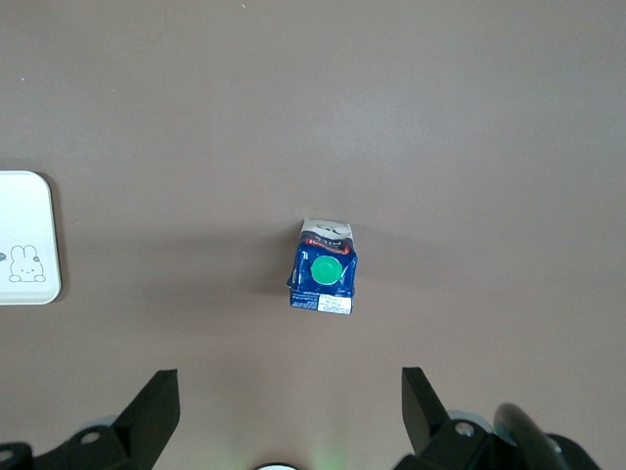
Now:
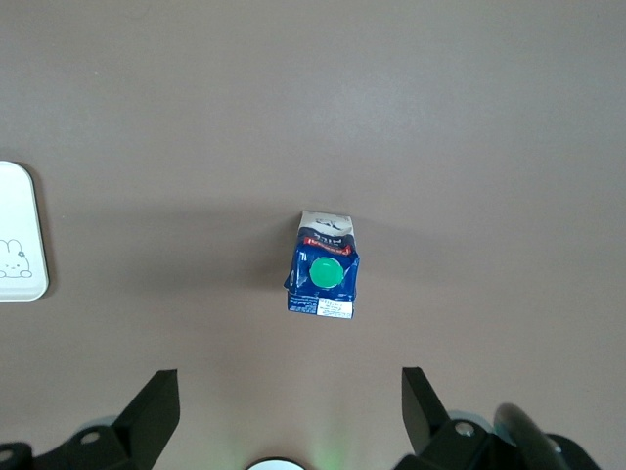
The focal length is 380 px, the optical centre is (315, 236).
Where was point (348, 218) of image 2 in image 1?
[347, 225]
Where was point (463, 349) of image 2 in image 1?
[459, 353]
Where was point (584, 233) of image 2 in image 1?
[572, 240]
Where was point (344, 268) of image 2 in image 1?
[343, 266]
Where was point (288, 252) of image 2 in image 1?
[290, 257]
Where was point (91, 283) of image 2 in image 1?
[101, 287]
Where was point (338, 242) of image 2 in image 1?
[338, 244]
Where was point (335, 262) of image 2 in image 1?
[334, 261]
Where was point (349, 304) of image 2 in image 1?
[348, 300]
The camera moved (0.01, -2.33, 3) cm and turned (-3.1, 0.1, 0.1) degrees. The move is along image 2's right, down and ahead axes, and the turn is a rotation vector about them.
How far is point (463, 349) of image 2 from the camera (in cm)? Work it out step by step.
Same point in image 1: (459, 353)
Lens distortion: small
Corrected for the turn = (459, 353) rotated by (3.1, -0.1, -0.1) degrees = (456, 331)
Shift in y = 331 - 349 = -18 px
Pixels from centre = 331 - 236 = 95 px
Depth = (focal length * move down - pixels from centre * move ahead) / shift = (380 * (-2.33) - 95 * 3) / (-18) = (-885.4 - 285) / (-18) = -1170.4 / (-18) = 65.0 cm
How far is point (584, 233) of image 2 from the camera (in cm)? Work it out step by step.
Same point in image 1: (572, 240)
Lens distortion: small
Corrected for the turn = (572, 240) rotated by (3.1, -0.1, -0.1) degrees = (571, 219)
Shift in y = 219 - 233 = -14 px
Pixels from centre = 219 - 236 = -17 px
Depth = (focal length * move down - pixels from centre * move ahead) / shift = (380 * (-2.33) - (-17) * 3) / (-14) = (-885.4 - (-51)) / (-14) = -834.4 / (-14) = 59.6 cm
